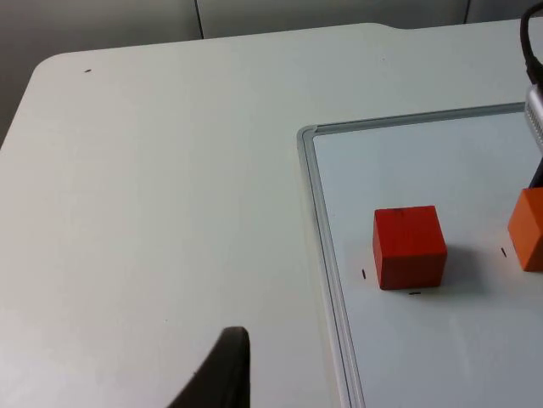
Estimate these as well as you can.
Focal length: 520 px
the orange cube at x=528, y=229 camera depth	43.2 cm
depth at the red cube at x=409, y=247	41.0 cm
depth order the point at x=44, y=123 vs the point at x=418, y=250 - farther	The point at x=44, y=123
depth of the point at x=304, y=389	40.1 cm
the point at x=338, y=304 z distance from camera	44.5 cm
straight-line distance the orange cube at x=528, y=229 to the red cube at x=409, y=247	10.6 cm
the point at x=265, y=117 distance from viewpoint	62.6 cm
